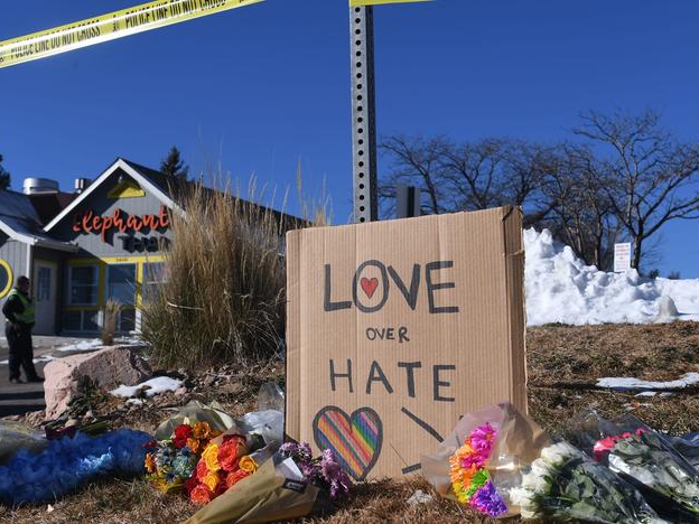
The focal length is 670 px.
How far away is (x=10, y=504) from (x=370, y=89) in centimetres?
266

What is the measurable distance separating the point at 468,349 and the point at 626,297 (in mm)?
11068

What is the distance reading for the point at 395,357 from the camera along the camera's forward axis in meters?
3.04

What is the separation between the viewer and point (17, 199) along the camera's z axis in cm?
2452

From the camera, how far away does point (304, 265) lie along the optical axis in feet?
11.0

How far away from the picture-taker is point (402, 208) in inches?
143

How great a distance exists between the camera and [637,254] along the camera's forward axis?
80.5 ft

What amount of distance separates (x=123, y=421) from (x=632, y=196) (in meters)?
23.7

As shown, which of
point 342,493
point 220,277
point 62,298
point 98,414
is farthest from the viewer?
point 62,298

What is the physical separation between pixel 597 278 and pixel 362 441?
1212cm

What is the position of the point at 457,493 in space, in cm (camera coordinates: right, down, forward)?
(40, 86, 249)

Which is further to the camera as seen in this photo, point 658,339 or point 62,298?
point 62,298

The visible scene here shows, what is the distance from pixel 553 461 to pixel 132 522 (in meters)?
1.70

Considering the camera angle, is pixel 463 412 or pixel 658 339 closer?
pixel 463 412

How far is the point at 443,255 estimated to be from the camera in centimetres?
297

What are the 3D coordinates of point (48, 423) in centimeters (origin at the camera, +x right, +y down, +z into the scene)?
(-225, 121, 499)

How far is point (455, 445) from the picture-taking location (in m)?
2.64

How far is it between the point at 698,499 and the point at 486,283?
1087mm

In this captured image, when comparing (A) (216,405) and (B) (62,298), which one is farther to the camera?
(B) (62,298)

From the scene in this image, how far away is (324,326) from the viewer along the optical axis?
3.25m

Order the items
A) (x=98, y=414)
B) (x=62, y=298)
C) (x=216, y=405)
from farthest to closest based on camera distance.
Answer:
1. (x=62, y=298)
2. (x=98, y=414)
3. (x=216, y=405)

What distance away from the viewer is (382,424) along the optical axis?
3038 mm

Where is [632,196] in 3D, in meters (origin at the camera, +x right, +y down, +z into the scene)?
(10.53, -2.44, 24.93)
